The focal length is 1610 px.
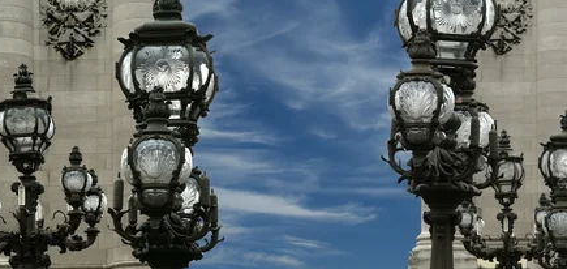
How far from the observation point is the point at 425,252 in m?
36.8

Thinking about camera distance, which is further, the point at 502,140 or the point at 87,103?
the point at 87,103

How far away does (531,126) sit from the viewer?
128 feet

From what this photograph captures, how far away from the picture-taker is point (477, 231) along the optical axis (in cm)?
2786

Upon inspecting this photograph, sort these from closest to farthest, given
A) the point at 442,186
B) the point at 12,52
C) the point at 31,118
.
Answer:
the point at 442,186 < the point at 31,118 < the point at 12,52

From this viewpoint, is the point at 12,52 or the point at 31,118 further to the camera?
the point at 12,52

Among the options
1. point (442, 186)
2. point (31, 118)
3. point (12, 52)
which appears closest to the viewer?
point (442, 186)

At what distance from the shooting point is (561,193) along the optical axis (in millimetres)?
23240

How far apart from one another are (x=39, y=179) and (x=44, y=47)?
300cm

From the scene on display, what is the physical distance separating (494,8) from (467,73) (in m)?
0.77

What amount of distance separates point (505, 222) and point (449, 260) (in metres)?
11.2

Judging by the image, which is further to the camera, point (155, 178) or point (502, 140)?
point (502, 140)

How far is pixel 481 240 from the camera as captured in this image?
89.1ft

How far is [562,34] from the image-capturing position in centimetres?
3867

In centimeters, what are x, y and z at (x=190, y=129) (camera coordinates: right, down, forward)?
(-98, -5, 1711)

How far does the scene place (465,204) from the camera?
26.0m

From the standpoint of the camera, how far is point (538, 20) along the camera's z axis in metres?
38.9

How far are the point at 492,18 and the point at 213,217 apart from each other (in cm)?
357

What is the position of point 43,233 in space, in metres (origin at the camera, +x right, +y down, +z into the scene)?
(-3.50, 1.44, 23.56)

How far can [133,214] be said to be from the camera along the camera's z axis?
16.9 meters

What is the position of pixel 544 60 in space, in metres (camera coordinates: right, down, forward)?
(6.26, -1.77, 38.71)

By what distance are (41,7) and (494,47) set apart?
36.0 feet

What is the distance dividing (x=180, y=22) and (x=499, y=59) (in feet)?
75.8
